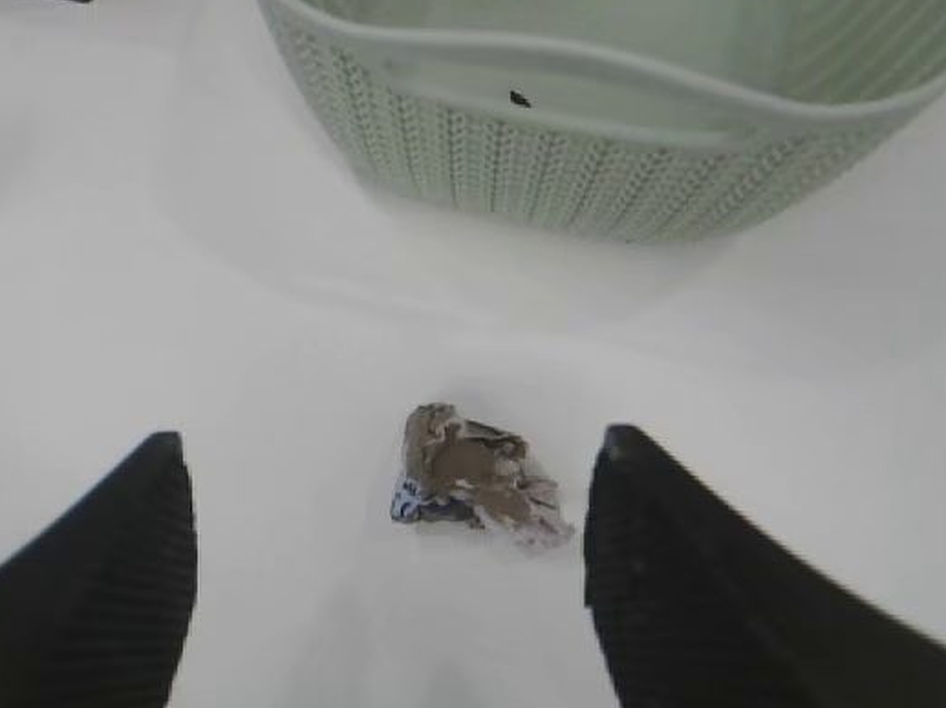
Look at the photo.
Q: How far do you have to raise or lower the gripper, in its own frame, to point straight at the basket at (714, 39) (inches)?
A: Up by 0.9 inches.
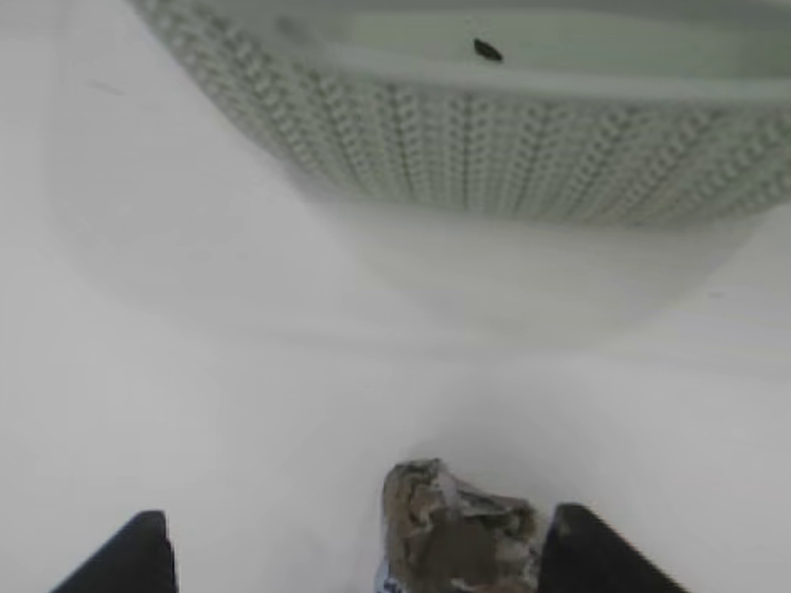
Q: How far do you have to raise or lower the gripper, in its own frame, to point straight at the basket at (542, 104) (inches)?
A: Up by 2.3 inches.
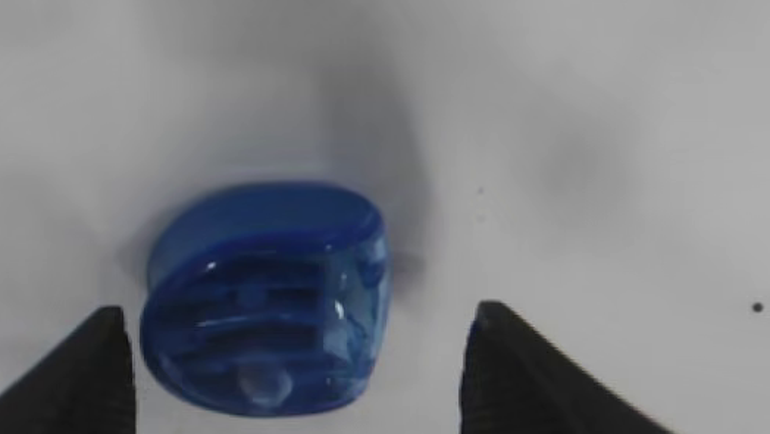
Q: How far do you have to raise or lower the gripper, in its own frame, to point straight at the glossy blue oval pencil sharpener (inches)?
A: Up by 0.3 inches.
